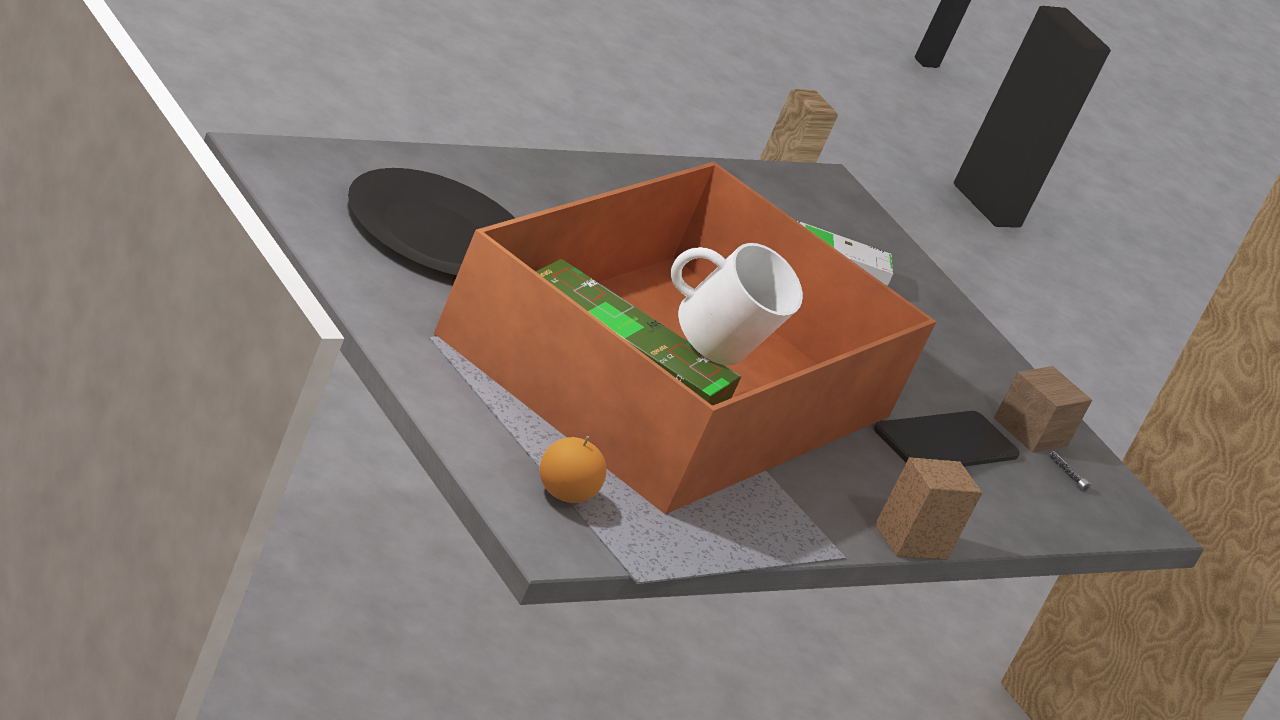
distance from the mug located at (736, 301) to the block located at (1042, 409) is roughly 0.45 m
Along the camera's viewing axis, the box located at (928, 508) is 2.95 m out.
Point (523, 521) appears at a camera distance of 2.79 m.
